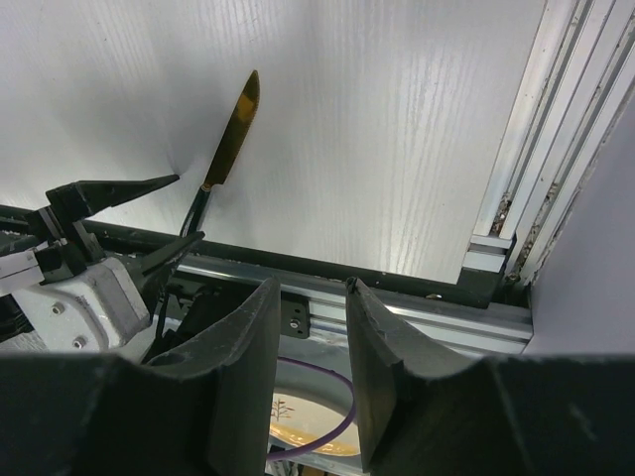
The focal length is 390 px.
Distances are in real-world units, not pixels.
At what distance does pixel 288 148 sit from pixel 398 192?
0.088 m

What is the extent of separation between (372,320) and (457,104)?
184 mm

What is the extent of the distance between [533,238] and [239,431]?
13.84 inches

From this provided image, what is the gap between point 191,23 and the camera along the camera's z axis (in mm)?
243

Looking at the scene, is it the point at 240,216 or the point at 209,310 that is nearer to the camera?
the point at 240,216

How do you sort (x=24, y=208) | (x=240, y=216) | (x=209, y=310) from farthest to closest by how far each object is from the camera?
(x=24, y=208) > (x=209, y=310) > (x=240, y=216)

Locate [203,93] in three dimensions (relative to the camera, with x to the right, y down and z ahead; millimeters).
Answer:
(-81, -104, 275)

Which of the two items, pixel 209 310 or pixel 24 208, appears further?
pixel 24 208

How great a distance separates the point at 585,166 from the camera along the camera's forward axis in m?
0.286

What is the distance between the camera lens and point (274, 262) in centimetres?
39.9

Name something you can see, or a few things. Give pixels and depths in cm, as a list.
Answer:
- cream plate [310, 416]: 59.0 cm
- knife [230, 138]: 29.3 cm

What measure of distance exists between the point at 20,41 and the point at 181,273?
24.9cm

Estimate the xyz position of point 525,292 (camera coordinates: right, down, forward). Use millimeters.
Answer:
(207, 53, 383)

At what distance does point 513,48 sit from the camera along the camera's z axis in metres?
0.207

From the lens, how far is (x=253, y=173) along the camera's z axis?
1.026 ft

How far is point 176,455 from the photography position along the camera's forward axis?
4.8 cm

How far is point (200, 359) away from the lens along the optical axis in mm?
74

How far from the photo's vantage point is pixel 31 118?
0.337 metres
